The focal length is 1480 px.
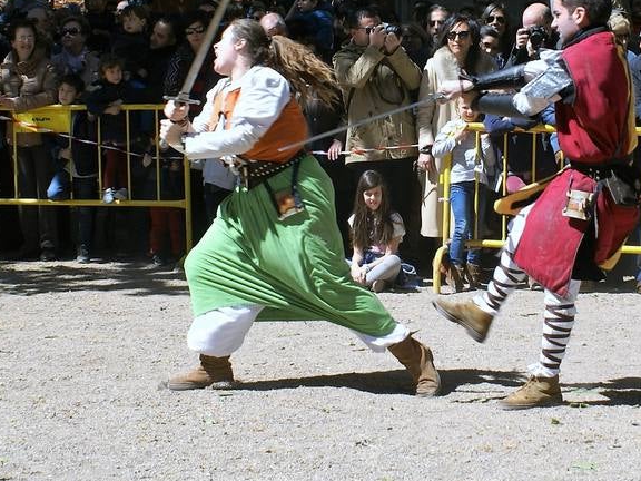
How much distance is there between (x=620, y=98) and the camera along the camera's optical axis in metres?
6.53

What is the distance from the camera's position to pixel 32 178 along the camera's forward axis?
1130 cm

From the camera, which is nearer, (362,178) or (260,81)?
(260,81)

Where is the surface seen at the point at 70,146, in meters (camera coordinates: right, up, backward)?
(-1.85, 0.70, -11.01)

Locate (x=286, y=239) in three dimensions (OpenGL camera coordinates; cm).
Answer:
(-15, 0, -677)

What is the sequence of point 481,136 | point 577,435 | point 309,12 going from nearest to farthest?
point 577,435, point 481,136, point 309,12

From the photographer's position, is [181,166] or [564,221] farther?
[181,166]

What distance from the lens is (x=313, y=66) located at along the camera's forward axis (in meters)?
6.97

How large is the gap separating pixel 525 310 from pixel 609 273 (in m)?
1.26

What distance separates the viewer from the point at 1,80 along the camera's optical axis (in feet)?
36.7

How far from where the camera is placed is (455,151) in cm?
979

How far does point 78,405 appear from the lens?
682 cm

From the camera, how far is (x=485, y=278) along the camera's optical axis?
10.2 m

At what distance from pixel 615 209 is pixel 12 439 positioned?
2.80 metres

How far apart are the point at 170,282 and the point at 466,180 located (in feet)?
7.14

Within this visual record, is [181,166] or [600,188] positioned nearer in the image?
[600,188]

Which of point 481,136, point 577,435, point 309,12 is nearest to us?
point 577,435

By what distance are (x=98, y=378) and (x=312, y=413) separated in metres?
1.34

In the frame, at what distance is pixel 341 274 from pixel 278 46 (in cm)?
111

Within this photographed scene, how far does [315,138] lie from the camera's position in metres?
6.86

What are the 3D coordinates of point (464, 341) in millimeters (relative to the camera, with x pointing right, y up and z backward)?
(810, -565, -8313)

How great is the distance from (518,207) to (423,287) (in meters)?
2.92

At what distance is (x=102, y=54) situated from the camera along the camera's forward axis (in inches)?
448
